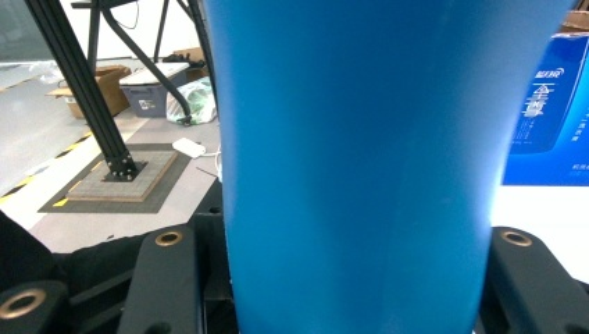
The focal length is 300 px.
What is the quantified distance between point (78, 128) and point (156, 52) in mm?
1058

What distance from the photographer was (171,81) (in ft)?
7.110

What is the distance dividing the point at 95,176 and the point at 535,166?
74.65 inches

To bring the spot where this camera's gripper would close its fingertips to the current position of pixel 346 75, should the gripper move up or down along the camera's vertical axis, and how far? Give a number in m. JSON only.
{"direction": "up", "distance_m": 0.019}

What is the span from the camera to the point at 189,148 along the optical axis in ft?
5.978

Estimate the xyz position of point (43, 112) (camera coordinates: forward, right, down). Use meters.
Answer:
(2.533, -2.118, -0.459)

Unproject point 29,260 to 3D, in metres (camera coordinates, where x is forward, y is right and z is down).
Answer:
(0.310, -0.273, 0.098)

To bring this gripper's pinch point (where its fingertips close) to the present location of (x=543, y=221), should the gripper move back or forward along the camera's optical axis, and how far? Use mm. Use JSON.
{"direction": "forward", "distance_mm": 188}

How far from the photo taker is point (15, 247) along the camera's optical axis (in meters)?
0.301

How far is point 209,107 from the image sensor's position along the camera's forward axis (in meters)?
2.163

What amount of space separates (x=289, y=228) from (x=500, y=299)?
1.87 inches

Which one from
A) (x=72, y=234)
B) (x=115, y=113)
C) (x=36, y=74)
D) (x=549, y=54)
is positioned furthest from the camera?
(x=36, y=74)

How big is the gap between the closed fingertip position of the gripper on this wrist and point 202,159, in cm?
169.8

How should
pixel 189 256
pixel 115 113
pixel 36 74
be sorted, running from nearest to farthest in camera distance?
pixel 189 256
pixel 115 113
pixel 36 74

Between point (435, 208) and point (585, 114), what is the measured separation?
35.6cm

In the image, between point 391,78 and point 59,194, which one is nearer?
point 391,78

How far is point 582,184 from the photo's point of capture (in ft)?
1.100

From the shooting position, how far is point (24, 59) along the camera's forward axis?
3.425 meters

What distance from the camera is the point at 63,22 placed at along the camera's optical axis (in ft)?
3.846

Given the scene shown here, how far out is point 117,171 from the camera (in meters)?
1.587

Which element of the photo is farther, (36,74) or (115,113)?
(36,74)

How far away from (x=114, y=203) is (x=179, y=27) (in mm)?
2313

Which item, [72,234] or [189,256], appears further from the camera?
[72,234]

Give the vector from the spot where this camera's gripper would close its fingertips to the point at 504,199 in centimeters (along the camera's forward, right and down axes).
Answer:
(21.7, 22.3, 3.0)

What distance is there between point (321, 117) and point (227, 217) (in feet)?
0.109

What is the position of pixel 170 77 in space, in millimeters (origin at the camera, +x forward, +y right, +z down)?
(2165, -891, -641)

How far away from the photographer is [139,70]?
2504mm
